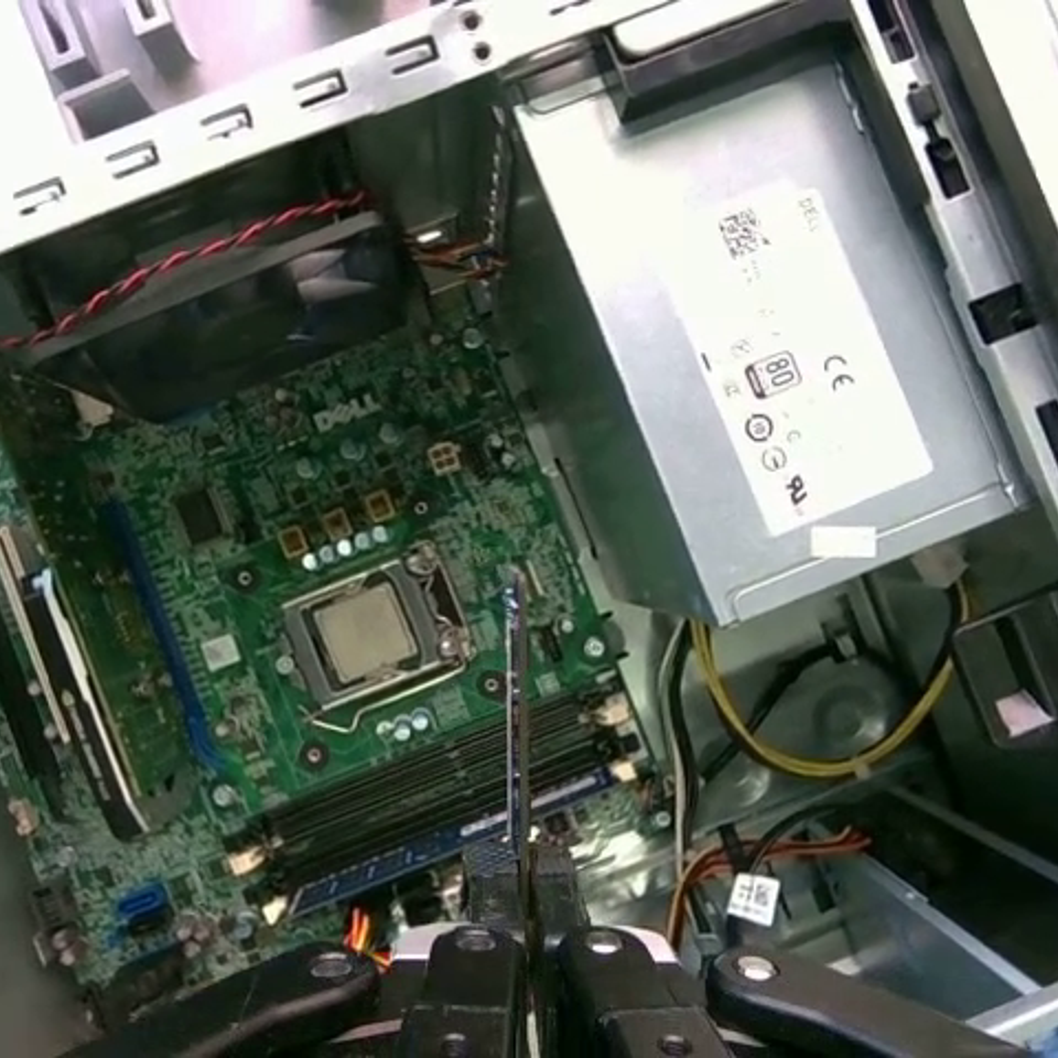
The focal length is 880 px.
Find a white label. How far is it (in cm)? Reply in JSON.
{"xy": [812, 402], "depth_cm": 20.6}
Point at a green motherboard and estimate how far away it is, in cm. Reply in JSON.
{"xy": [223, 633], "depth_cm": 34.4}
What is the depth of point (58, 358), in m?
0.208
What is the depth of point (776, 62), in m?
0.206
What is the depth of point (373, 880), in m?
0.316
